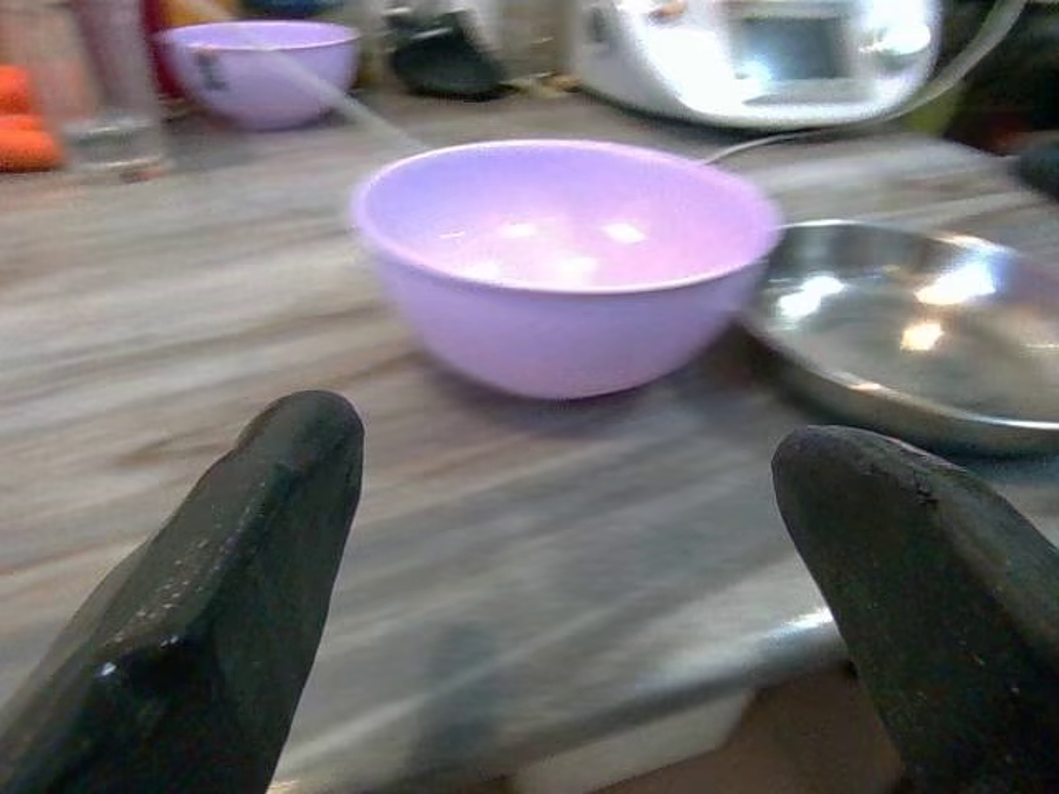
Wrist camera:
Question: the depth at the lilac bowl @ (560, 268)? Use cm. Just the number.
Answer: 27.0

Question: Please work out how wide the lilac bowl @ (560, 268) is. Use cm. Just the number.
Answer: 11.2

